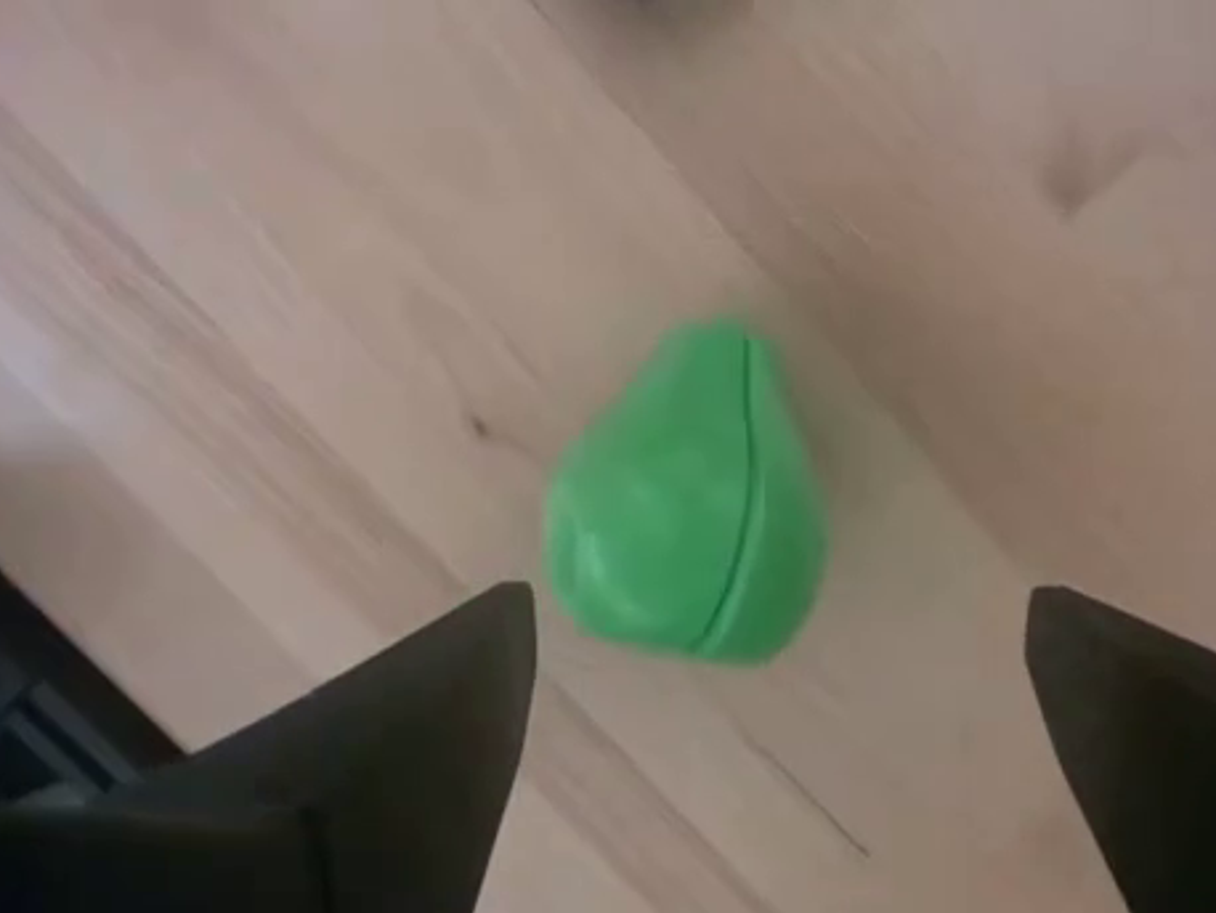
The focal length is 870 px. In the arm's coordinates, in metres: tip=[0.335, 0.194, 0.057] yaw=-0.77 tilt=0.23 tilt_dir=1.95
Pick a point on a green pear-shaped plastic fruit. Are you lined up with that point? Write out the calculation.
Green pear-shaped plastic fruit: pixel (686, 529)
Going straight down, the gripper lands at: (826, 533)
Gap right in the picture ≈ -0.021 m
Gap up in the picture ≈ 0.002 m
Picture right, in the arm's axes = (cos(yaw), sin(yaw)) = (cos(-0.77), sin(-0.77)) = (0.718, -0.696)
Picture up, in the arm's axes = (-sin(yaw), cos(yaw)) = (0.696, 0.718)
Move = gap right · picture right + gap up · picture up = -0.021 · (0.718, -0.696) + 0.002 · (0.696, 0.718) = (-0.014, 0.016) m
New position = tip + move = (0.335, 0.194) + (-0.014, 0.016) = (0.321, 0.210) m
Length of the move = √((-0.014)² + 0.016²) = 0.021 m
Lined up (within 0.02 m)? 0.021 ≥ 0.02, so no
